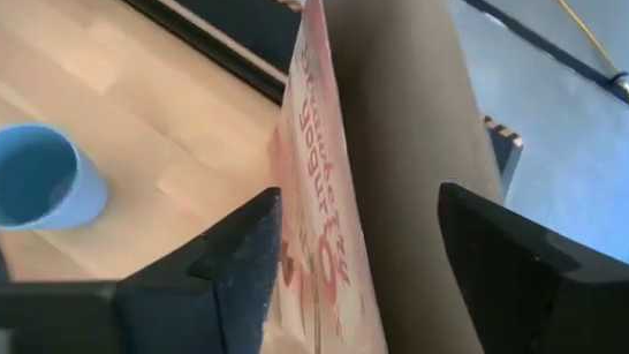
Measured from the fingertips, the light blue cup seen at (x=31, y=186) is 343 mm away.
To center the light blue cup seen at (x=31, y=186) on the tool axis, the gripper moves 264 mm left and 94 mm down.
